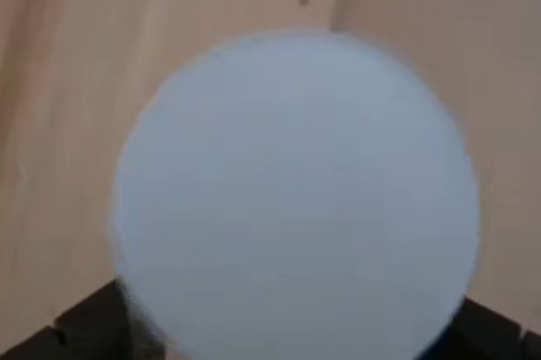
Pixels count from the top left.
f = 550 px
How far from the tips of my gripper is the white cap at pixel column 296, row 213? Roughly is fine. 4 cm
